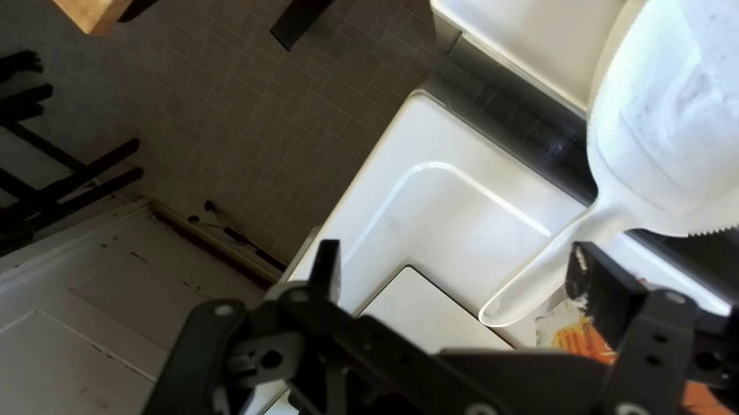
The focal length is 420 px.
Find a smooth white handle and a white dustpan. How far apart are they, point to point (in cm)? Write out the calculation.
Smooth white handle: pixel (598, 223), depth ≈ 31.4 cm
White dustpan: pixel (658, 72), depth ≈ 32.4 cm
Difference in the image plane ≈ 12.6 cm
Depth difference = 32.4 - 31.4 = 1.0 cm
Distance = sqrt(difference in the image plane^2 + depth difference^2) = sqrt(12.6^2 + 1.0^2) = 12.6 cm
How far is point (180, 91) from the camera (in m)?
1.39
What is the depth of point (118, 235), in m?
1.39
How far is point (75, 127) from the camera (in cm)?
148.0
